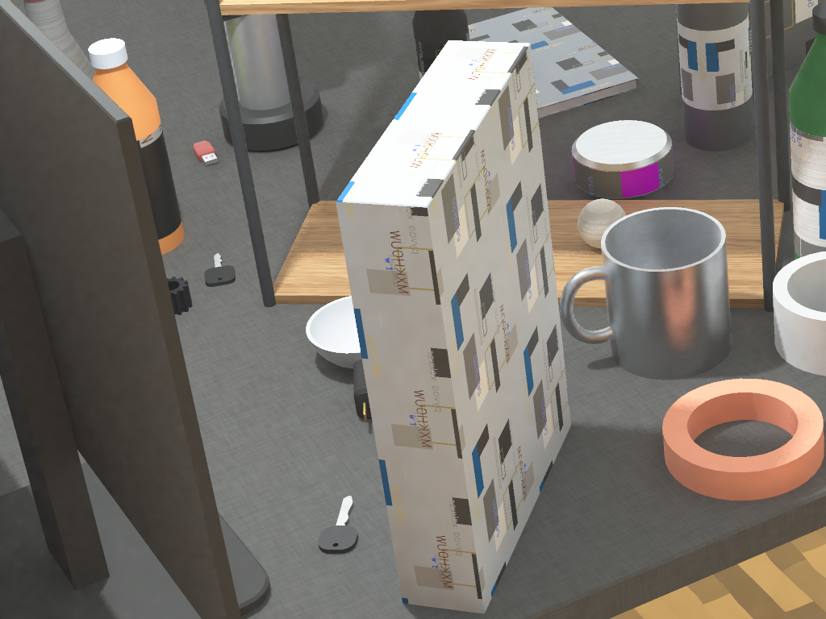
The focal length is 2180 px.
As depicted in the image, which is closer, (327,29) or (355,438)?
(355,438)

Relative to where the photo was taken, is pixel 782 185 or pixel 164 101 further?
pixel 164 101

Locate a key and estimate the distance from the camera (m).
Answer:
(339,533), 1.492 m

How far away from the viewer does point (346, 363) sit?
164.4cm

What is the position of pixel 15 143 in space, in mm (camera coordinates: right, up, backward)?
(-229, 96, -1259)

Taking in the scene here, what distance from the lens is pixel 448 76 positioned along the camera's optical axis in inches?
54.37

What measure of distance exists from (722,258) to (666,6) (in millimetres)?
620

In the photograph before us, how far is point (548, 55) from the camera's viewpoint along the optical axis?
2056mm

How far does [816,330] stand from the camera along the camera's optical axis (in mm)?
1564

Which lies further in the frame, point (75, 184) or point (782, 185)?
point (782, 185)

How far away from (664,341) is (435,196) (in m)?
0.38

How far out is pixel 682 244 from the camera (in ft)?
5.37

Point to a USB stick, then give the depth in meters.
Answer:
(205, 152), 1.982 meters

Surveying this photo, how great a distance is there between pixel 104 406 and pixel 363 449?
1.048ft

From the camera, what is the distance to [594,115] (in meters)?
1.97

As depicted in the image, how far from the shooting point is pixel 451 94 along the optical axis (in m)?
1.36

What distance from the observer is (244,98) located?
1.98 metres

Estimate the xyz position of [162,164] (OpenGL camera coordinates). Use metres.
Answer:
(-0.209, 0.122, -1.820)

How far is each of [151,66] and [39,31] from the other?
1038 millimetres
